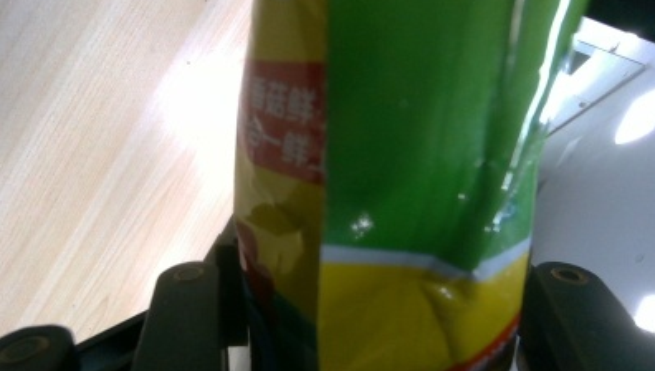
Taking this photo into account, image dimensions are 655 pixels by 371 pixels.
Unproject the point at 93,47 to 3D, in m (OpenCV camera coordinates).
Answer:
(-0.120, -0.071, 0.182)

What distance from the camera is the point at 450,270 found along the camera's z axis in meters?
0.059

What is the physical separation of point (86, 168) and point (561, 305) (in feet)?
0.800

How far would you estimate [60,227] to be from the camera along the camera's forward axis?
21.9 centimetres

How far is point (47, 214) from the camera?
0.206 m

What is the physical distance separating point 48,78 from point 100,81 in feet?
0.088

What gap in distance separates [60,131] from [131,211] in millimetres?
97

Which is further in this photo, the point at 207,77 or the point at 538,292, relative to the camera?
the point at 207,77

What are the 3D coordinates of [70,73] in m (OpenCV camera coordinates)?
(-0.130, -0.056, 0.178)

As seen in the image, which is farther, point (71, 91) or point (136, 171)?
point (136, 171)

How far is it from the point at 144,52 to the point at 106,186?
3.65 inches

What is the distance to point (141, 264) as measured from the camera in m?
0.319

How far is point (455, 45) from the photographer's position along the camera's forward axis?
0.159 feet

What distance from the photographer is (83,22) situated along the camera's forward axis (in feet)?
0.563

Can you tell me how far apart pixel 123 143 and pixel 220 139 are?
0.358 ft

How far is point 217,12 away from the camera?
0.818ft

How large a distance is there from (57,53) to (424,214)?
0.194 meters

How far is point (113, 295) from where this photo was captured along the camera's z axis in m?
0.304

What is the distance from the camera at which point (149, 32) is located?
0.682 ft

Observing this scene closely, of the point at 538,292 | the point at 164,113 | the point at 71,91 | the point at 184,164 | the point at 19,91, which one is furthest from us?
the point at 184,164

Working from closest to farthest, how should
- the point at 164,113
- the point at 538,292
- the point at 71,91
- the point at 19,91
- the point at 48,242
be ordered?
the point at 538,292 < the point at 19,91 < the point at 71,91 < the point at 48,242 < the point at 164,113

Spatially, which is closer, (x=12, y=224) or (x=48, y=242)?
(x=12, y=224)

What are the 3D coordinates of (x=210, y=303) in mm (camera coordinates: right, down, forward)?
(-21, 22, 66)
